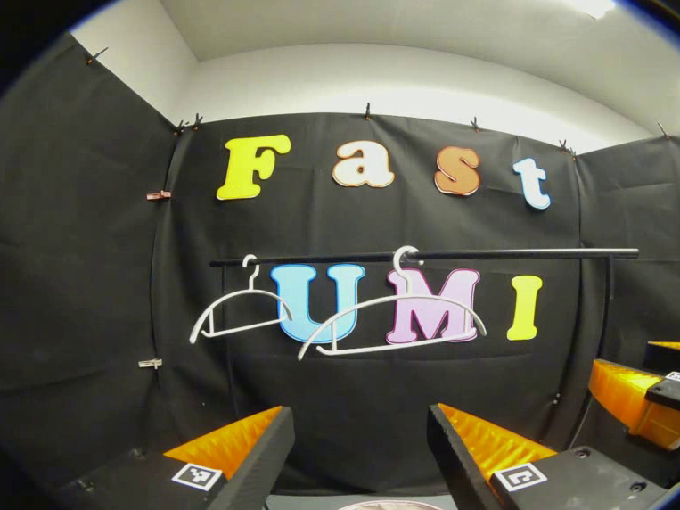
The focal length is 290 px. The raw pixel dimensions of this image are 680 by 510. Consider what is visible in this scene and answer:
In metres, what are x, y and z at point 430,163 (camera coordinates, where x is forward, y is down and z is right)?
(1.078, -0.435, 0.360)

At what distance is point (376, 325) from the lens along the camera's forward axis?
1011 mm

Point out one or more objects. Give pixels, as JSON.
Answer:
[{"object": "black stand", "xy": [433, 255]}]

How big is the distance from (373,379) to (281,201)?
33.98 inches

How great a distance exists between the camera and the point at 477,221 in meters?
1.008

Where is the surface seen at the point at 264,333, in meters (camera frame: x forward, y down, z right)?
(1.019, 0.330, -0.293)

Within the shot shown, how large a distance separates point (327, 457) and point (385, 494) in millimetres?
421

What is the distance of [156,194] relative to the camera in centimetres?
106.5

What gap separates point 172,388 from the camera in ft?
3.171

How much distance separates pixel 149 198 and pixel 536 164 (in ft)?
5.626

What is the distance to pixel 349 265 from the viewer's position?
3.415ft

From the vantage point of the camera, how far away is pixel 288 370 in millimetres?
999

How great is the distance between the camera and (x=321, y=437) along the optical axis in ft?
3.127

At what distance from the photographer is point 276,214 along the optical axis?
1106 mm

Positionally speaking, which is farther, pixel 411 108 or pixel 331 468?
pixel 411 108

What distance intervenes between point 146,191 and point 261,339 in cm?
88.4
